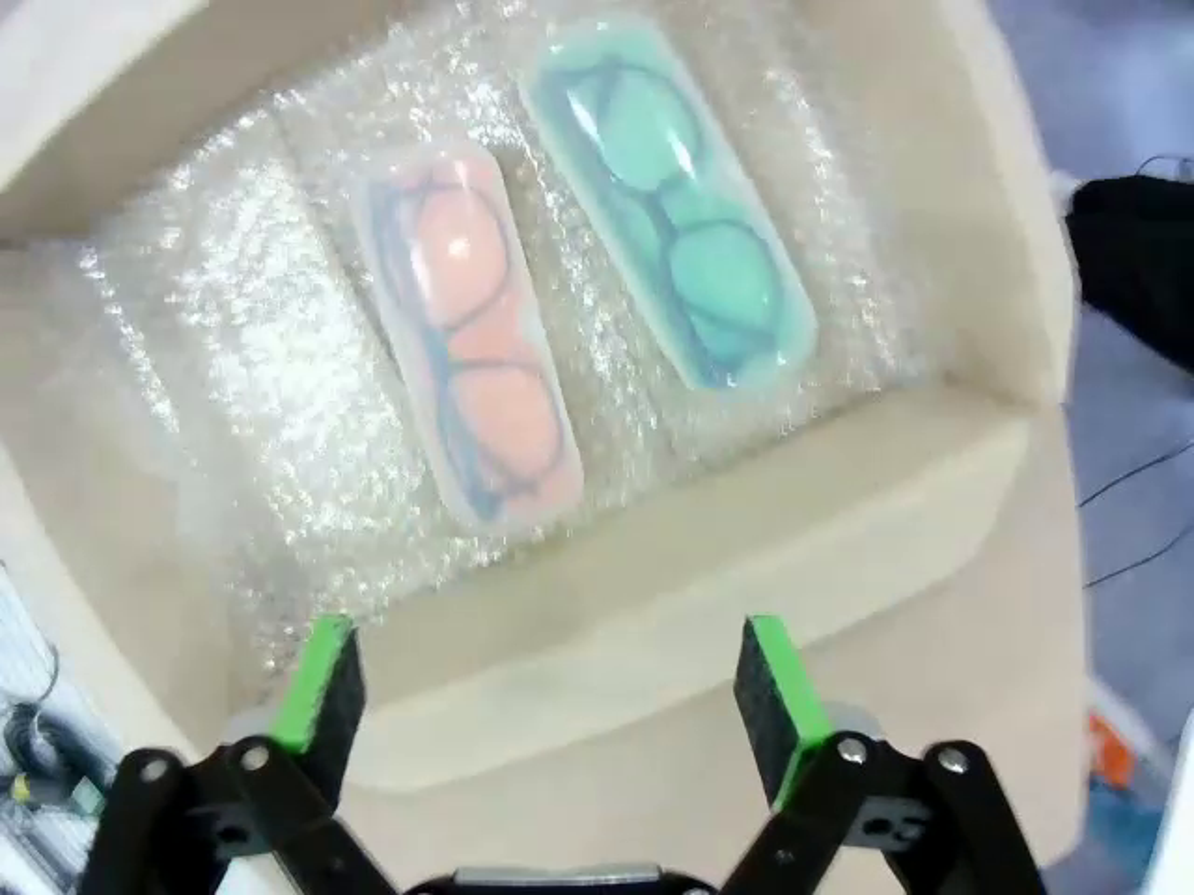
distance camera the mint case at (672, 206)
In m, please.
approximately 0.24 m
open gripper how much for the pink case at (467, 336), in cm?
approximately 7 cm
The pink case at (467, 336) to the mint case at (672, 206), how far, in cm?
approximately 10 cm
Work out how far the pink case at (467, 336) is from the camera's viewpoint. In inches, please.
approximately 11 in
